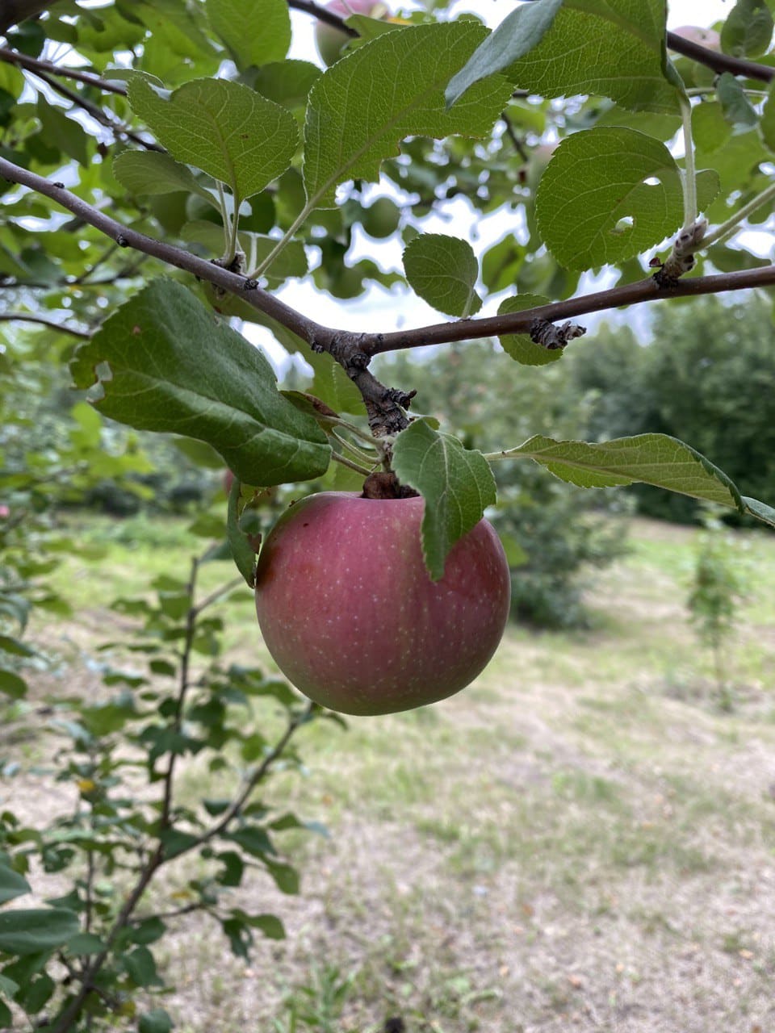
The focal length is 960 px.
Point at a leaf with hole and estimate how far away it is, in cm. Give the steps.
Location: (611, 196)
Opposite edges: (538, 221), (712, 172)
Span in the image = √((712 − 538)² + (221 − 172)²) = 181 px
Real span ≈ 6.0 cm
Distance from the camera = focal length × real span / span in the image = 960 × 6.0 / 181 = 31.8 cm
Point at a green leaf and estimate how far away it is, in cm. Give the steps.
Location: (198, 386)
Opposite edges: (103, 325), (324, 468)
Span in the image = √((324 − 103)² + (468 − 325)²) = 263 px
Real span ≈ 6.7 cm
Distance from the camera = focal length × real span / span in the image = 960 × 6.7 / 263 = 24.5 cm
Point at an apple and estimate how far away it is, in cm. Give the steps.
Location: (377, 604)
Opposite edges: (257, 575), (501, 634)
Span in the image = √((501 − 257)² + (634 − 575)²) = 251 px
Real span ≈ 7.8 cm
Distance from the camera = focal length × real span / span in the image = 960 × 7.8 / 251 = 29.8 cm
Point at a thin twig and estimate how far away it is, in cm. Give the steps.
Location: (180, 696)
Opposite edges: (163, 830), (196, 559)
Span in the image = √((196 − 163)² + (830 − 559)²) = 273 px
Real span ≈ 19.8 cm
Distance from the camera = focal length × real span / span in the image = 960 × 19.8 / 273 = 69.6 cm
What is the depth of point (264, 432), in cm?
25.4
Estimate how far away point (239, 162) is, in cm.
31.8
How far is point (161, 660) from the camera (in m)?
0.731
